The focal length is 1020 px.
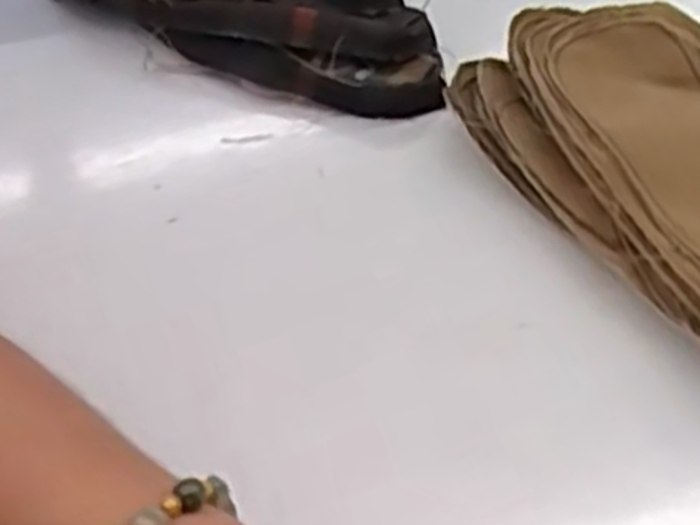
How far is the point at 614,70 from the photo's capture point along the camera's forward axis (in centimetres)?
48.7

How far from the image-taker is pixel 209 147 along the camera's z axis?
0.486m

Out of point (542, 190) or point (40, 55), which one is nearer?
point (542, 190)

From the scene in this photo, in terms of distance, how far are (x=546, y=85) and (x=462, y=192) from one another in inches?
2.59

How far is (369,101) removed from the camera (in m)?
0.505

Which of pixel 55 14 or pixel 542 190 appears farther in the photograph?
pixel 55 14

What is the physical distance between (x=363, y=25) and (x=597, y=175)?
0.140m

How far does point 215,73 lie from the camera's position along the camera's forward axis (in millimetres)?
510

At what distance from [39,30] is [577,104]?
0.929 feet

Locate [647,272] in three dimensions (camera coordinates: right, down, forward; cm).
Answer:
(12.4, 0.3, 43.3)

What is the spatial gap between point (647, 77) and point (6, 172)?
307 mm

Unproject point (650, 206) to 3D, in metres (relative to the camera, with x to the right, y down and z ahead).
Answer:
(0.128, -0.025, 0.440)

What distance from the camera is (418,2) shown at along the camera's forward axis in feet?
1.757

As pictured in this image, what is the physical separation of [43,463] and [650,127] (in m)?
0.300

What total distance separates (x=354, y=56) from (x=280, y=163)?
6.8 centimetres

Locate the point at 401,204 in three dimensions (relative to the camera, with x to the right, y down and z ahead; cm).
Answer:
(2.4, -2.8, 47.8)

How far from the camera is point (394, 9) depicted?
0.526 metres

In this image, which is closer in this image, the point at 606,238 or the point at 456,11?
the point at 606,238

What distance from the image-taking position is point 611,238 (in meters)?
0.450

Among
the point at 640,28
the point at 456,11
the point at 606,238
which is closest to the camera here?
the point at 606,238

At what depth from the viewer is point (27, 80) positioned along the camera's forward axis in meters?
0.505

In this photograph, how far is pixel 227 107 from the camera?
0.499m

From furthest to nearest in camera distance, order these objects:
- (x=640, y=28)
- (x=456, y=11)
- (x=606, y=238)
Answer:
(x=456, y=11)
(x=640, y=28)
(x=606, y=238)
